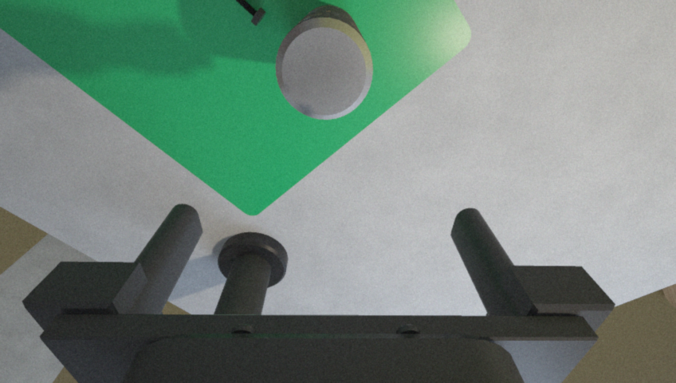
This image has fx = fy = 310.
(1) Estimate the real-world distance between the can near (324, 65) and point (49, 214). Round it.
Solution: ~42 cm.
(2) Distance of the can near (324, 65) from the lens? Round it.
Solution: ~16 cm.
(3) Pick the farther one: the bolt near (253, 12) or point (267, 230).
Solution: Point (267, 230).
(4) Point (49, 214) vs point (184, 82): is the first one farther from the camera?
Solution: Yes.
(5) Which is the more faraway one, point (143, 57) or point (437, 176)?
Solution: Point (437, 176).
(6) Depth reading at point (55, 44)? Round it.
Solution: ~28 cm.
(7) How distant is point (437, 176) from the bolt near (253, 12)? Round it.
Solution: ~25 cm.
